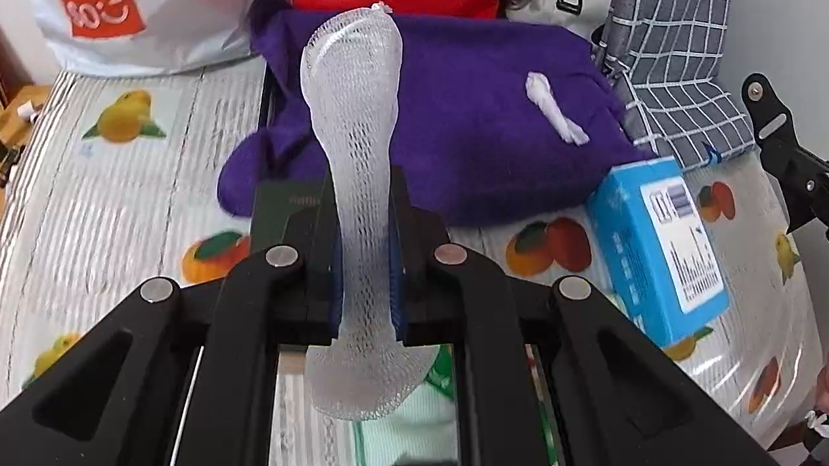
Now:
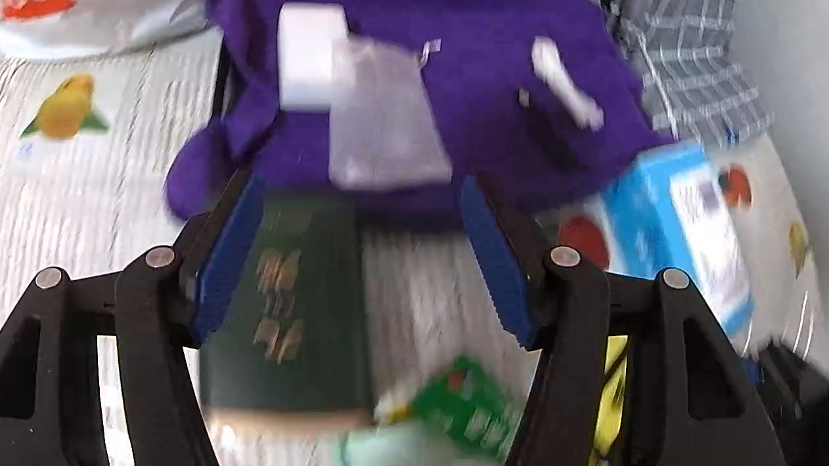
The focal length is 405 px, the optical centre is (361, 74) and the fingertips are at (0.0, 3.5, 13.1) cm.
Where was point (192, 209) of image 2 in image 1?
[241, 200]
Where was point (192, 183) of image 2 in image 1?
[243, 180]
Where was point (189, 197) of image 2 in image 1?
[239, 191]
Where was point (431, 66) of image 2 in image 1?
[441, 91]
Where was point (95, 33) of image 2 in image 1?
[155, 55]
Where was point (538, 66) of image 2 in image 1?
[531, 93]
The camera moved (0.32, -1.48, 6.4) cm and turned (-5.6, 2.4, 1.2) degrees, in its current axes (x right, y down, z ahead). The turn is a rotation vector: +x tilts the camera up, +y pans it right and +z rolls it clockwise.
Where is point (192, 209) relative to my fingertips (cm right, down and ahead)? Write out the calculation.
Match in image 1: (241, 200)
Lens distortion: too large to triangulate
Estimated depth ≈ 20.9 cm
Right of the camera ≈ -9.7 cm
Down from the camera ≈ 7.7 cm
Offset = (right, down, depth) - fingertips = (-9.7, 7.7, 20.9) - (0.0, 3.5, 13.1) = (-9.7, 4.2, 7.8) cm
Is that point where the fingertips would close? no
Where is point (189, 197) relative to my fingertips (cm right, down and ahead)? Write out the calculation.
Match in image 1: (239, 191)
Lens distortion: too large to triangulate
Estimated depth ≈ 21.0 cm
Right of the camera ≈ -9.9 cm
Down from the camera ≈ 7.1 cm
Offset = (right, down, depth) - fingertips = (-9.9, 7.1, 21.0) - (0.0, 3.5, 13.1) = (-9.9, 3.6, 7.9) cm
Is that point where the fingertips would close? no
